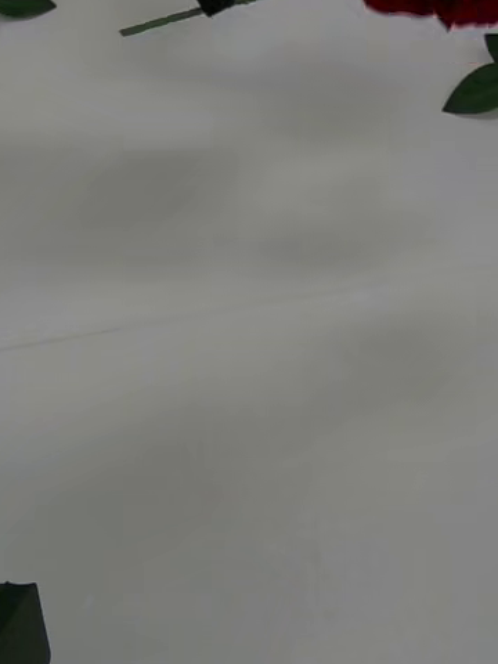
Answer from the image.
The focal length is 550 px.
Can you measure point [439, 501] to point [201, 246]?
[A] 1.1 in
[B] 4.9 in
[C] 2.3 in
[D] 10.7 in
D
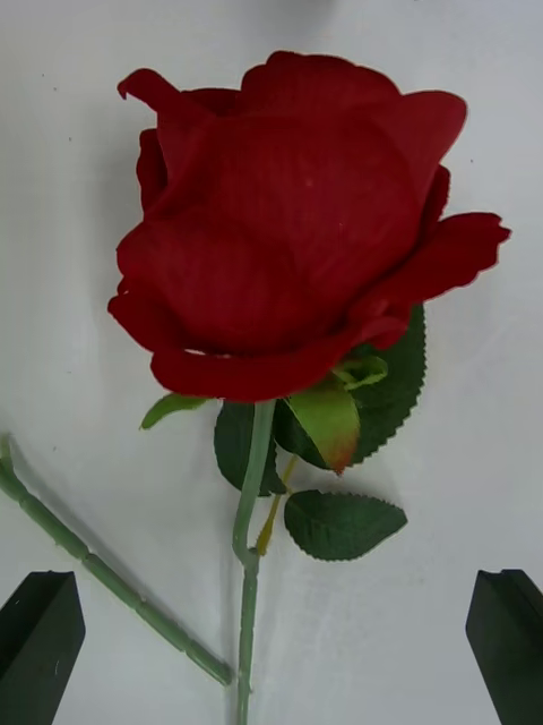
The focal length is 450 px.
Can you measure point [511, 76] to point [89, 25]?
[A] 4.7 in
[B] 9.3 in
A
